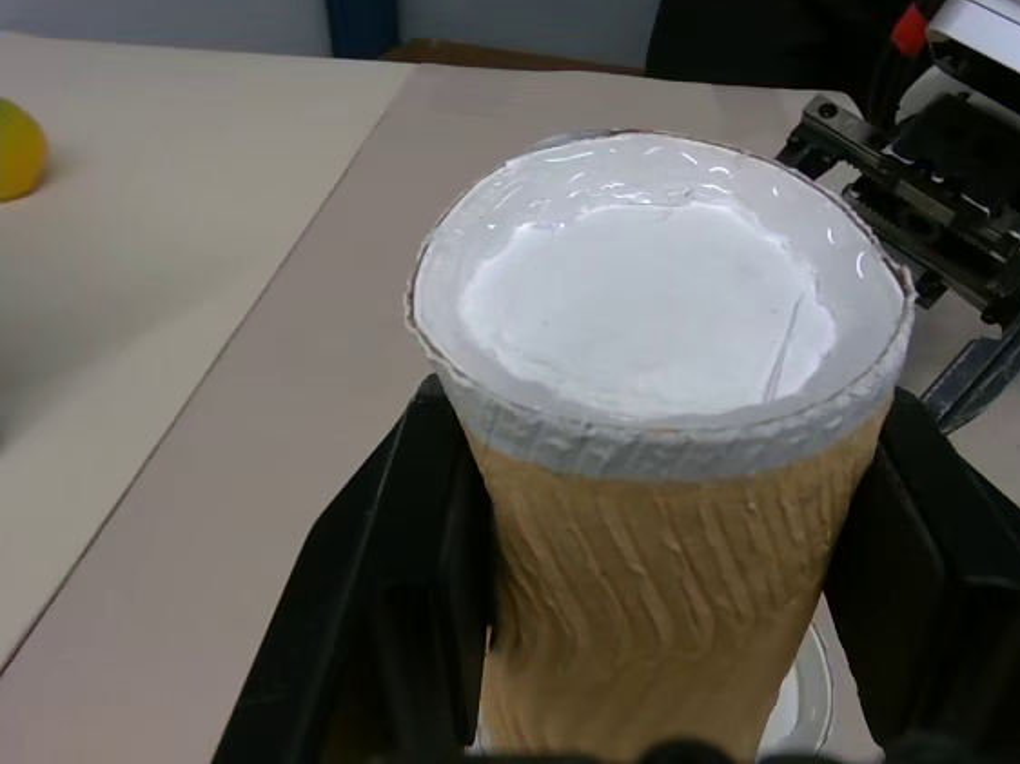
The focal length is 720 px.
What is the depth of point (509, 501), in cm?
6.5
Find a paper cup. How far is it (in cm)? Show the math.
Location: (663, 329)
Endpoints: (472, 446), (873, 446)
Size in pixels = 873 - 472 = 401 px
Real size ≈ 3.8 cm
Distance = focal length · real size / size in pixels = 720 · 3.8 / 401 = 6.8 cm
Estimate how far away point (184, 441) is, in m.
0.30
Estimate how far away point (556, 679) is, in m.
0.07
